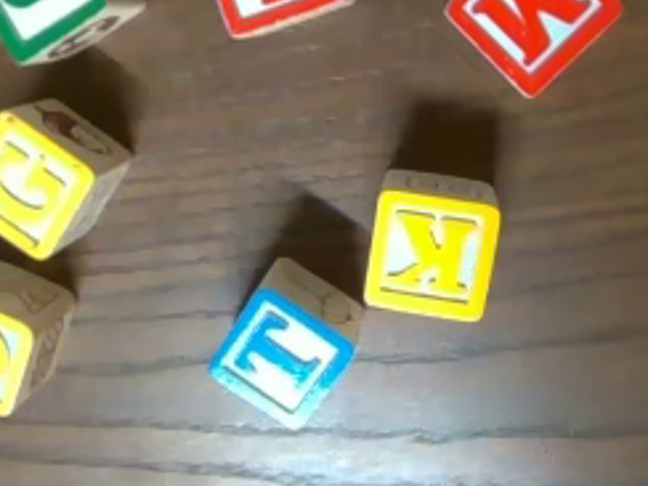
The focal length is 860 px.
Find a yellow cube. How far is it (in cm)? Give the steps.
Location: (49, 163)
Edges: (0, 235), (81, 120)
Span in pixels = sqrt((81 - 0)^2 + (235 - 120)^2) = 141 px
Physical span ≈ 3.8 cm
Depth = focal length * physical span / span in pixels = 860 * 3.8 / 141 = 23.2 cm
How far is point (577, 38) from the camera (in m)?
0.197
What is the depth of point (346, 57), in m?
0.236
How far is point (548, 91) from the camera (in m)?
0.230
